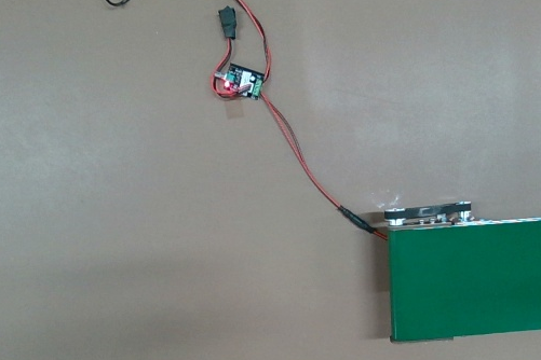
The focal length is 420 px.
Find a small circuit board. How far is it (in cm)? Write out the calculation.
Position in the image: (243, 80)
Opposite edges: (225, 75), (261, 88)
Size in the image = sqrt((261 - 225)^2 + (88 - 75)^2) = 38 px
Real size ≈ 5.1 cm
Distance = focal length * real size / size in the image = 420 * 5.1 / 38 = 56.4 cm
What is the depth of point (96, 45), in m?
0.56
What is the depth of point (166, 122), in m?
0.58
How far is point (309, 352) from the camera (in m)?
0.63
